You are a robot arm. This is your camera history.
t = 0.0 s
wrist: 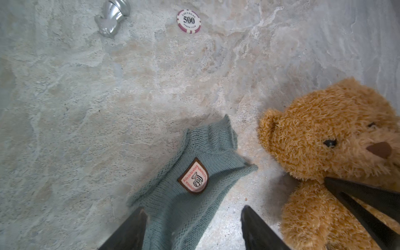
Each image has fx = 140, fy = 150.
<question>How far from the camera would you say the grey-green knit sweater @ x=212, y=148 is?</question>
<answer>roughly 17.2 centimetres</answer>
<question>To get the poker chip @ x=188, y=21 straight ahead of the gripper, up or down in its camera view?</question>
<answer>up</answer>
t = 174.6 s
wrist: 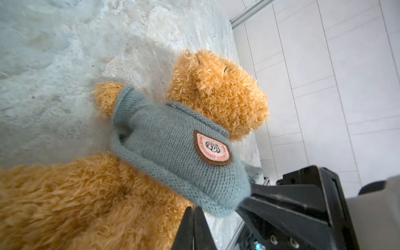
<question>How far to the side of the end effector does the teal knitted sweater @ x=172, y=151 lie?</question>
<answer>1.3 centimetres to the left</answer>
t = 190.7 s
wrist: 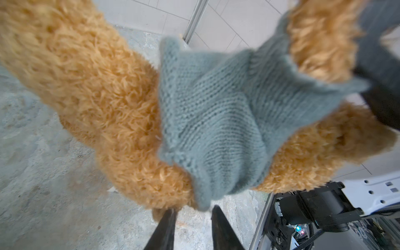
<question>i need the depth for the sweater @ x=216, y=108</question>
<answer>roughly 6.6 centimetres</answer>
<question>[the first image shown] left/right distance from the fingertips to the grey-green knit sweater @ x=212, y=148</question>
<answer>2.5 centimetres to the right</answer>
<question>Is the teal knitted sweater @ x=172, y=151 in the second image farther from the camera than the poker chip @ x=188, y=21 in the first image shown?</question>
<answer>no</answer>
